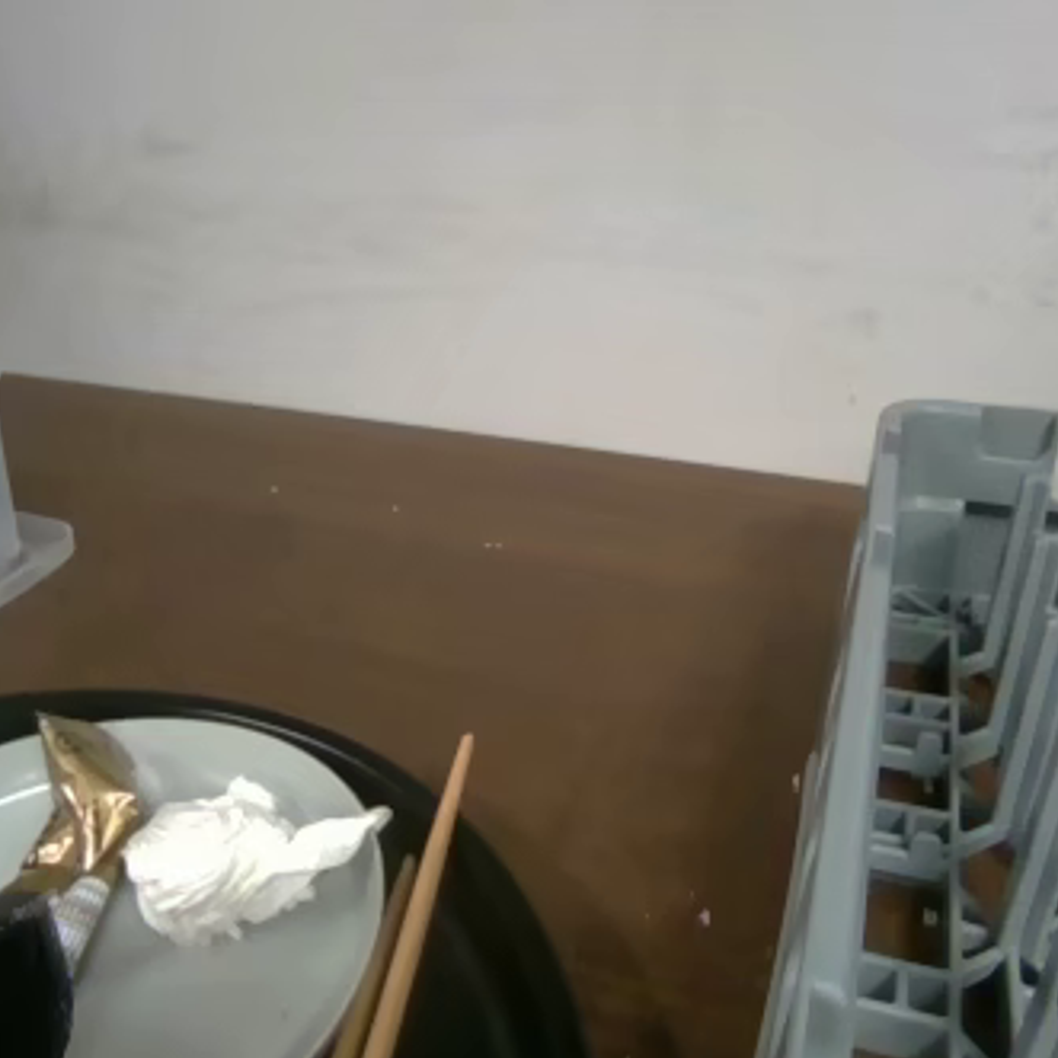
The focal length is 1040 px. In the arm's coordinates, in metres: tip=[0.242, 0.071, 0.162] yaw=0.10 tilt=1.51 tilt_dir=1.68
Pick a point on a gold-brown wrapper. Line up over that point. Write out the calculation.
Gold-brown wrapper: at (94, 819)
Spot straight below the gripper: below the picture
Error right in the picture ≈ -0.148 m
Error up in the picture ≈ 0.183 m
Picture right, in the arm's axes = (cos(yaw), sin(yaw)) = (cos(0.10), sin(0.10)) = (0.995, 0.100)
Picture up, in the arm's axes = (-sin(yaw), cos(yaw)) = (-0.100, 0.995)
Move = error right · picture right + error up · picture up = -0.148 · (0.995, 0.100) + 0.183 · (-0.100, 0.995) = (-0.166, 0.167) m
New position = tip + move = (0.242, 0.071) + (-0.166, 0.167) = (0.076, 0.238) m
Length of the move = √((-0.166)² + 0.167²) = 0.235 m
Lined up to begin with (within 0.02 m)? 0.235 ≥ 0.02, so no
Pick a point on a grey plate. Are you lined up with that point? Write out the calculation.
Grey plate: at (209, 1021)
Spot straight below the gripper: below the picture
Error right in the picture ≈ -0.099 m
Error up in the picture ≈ 0.127 m
Picture right, in the arm's axes = (cos(yaw), sin(yaw)) = (cos(0.10), sin(0.10)) = (0.995, 0.100)
Picture up, in the arm's axes = (-sin(yaw), cos(yaw)) = (-0.100, 0.995)
Move = error right · picture right + error up · picture up = -0.099 · (0.995, 0.100) + 0.127 · (-0.100, 0.995) = (-0.111, 0.116) m
New position = tip + move = (0.242, 0.071) + (-0.111, 0.116) = (0.131, 0.187) m
Length of the move = √((-0.111)² + 0.116²) = 0.161 m
Lined up (within 0.02 m)? 0.161 ≥ 0.02, so no
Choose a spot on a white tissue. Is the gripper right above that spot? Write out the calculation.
White tissue: at (222, 864)
Spot straight below the gripper: below the picture
Error right in the picture ≈ -0.098 m
Error up in the picture ≈ 0.156 m
Picture right, in the arm's axes = (cos(yaw), sin(yaw)) = (cos(0.10), sin(0.10)) = (0.995, 0.100)
Picture up, in the arm's axes = (-sin(yaw), cos(yaw)) = (-0.100, 0.995)
Move = error right · picture right + error up · picture up = -0.098 · (0.995, 0.100) + 0.156 · (-0.100, 0.995) = (-0.113, 0.145) m
New position = tip + move = (0.242, 0.071) + (-0.113, 0.145) = (0.129, 0.216) m
Length of the move = √((-0.113)² + 0.145²) = 0.184 m
Lined up (within 0.02 m)? 0.184 ≥ 0.02, so no
